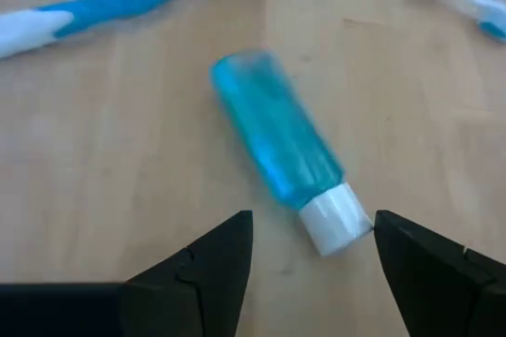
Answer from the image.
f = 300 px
Q: To drag the white cap located at column 334, row 216 toward the middle of the image, which side of it do you hold, left or right?
A: left
Q: If you convert top-origin pixel y to y-up coordinates using y' = height - y, which has the larger y', the toothbrush located at column 19, row 31 or the white cap located at column 334, row 216?
A: the toothbrush
Q: Using top-left origin pixel coordinates, which of the toothbrush located at column 19, row 31 or the white cap located at column 334, row 216 has the minimum vertical coordinate?
A: the toothbrush
Q: Would the white cap located at column 334, row 216 have to shift right in the image to move horizontally toward the toothbrush located at column 19, row 31?
A: no
